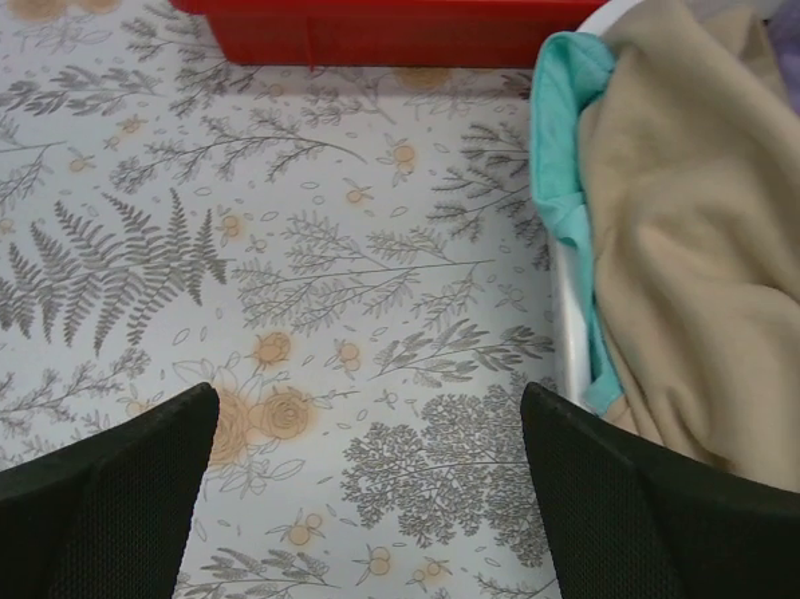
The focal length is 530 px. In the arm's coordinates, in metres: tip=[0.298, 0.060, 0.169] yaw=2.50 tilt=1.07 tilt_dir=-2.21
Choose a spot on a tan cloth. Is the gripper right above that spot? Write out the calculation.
Tan cloth: pixel (690, 137)
Where the gripper would land: (372, 414)
Error right in the image ~ 0.122 m
Error up in the image ~ 0.100 m
Image right, in the arm's axes = (cos(yaw), sin(yaw)) = (cos(2.50), sin(2.50)) = (-0.801, 0.598)
Image up, in the arm's axes = (-sin(yaw), cos(yaw)) = (-0.598, -0.801)
Move = error right * image right + error up * image up = 0.122 * (-0.801, 0.598) + 0.100 * (-0.598, -0.801) = (-0.158, -0.007) m
Goal = tip + move = (0.298, 0.060) + (-0.158, -0.007) = (0.140, 0.053) m
Distance to move = sqrt((-0.158)**2 + (-0.007)**2) = 0.158 m
Lined up (within 0.02 m)? 0.158 >= 0.02, so no
